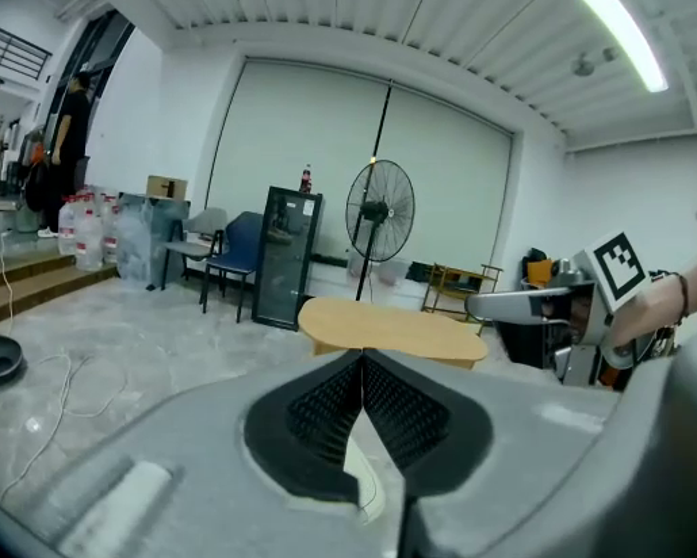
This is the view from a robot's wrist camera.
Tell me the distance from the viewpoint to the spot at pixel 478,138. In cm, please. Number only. 186.8
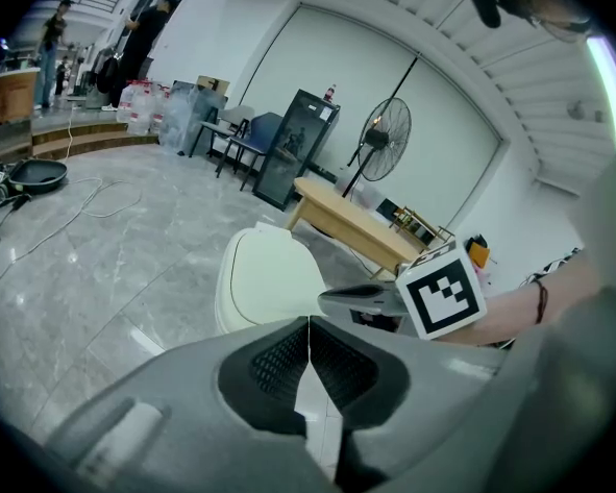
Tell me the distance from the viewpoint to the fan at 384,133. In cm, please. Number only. 113.9
